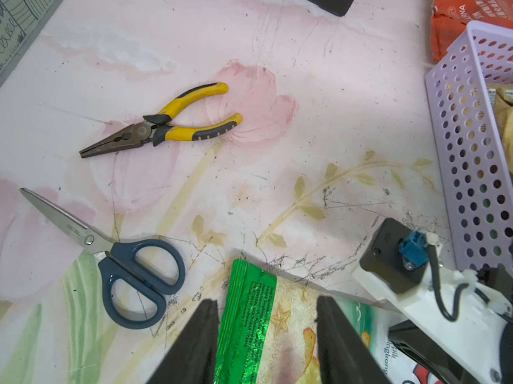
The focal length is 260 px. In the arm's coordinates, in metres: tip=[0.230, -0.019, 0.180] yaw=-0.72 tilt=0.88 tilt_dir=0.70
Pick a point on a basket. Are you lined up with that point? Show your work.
Basket: at (479, 223)
Going straight down, the gripper lands at: (237, 295)
Gap right in the image: about 0.244 m
Gap up in the image: about 0.061 m
Image right, in the arm's axes = (cos(yaw), sin(yaw)) = (cos(-0.72), sin(-0.72)) = (0.752, -0.659)
Image up, in the arm's axes = (-sin(yaw), cos(yaw)) = (0.659, 0.752)
Move = gap right * image right + gap up * image up = 0.244 * (0.752, -0.659) + 0.061 * (0.659, 0.752) = (0.224, -0.115) m
Target = tip + move = (0.230, -0.019) + (0.224, -0.115) = (0.454, -0.134) m
Distance to move = sqrt(0.224^2 + (-0.115)^2) = 0.252 m
Lined up (within 0.02 m)? 0.252 >= 0.02, so no
